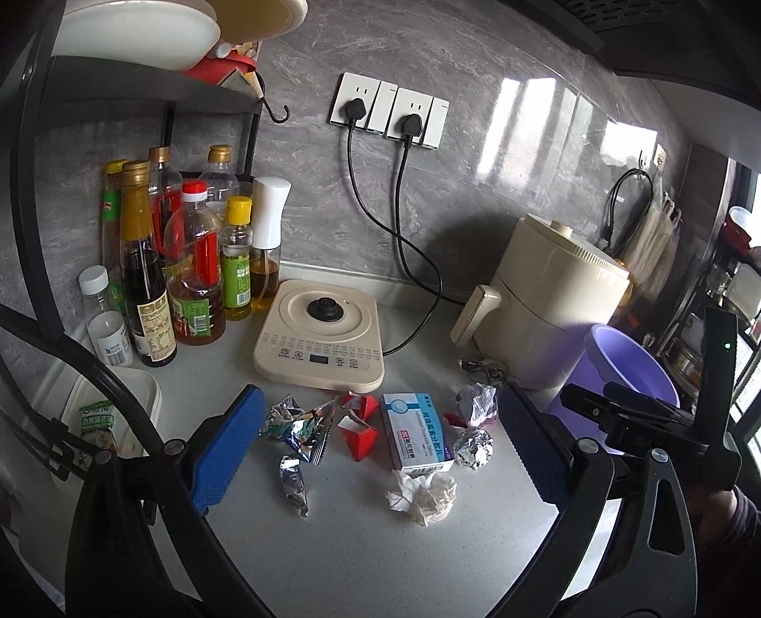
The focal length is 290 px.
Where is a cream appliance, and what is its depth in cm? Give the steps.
Position in the image: (321, 333)
Endpoints: (263, 326), (381, 346)
Apparent size = sqrt((381 - 263)^2 + (346 - 326)^2) = 120 px
True size: about 16.9 cm
Depth = focal length * true size / apparent size = 290 * 16.9 / 120 = 40.8 cm
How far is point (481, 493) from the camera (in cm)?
27.4
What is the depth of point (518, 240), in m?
0.436
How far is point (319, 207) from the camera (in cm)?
46.1
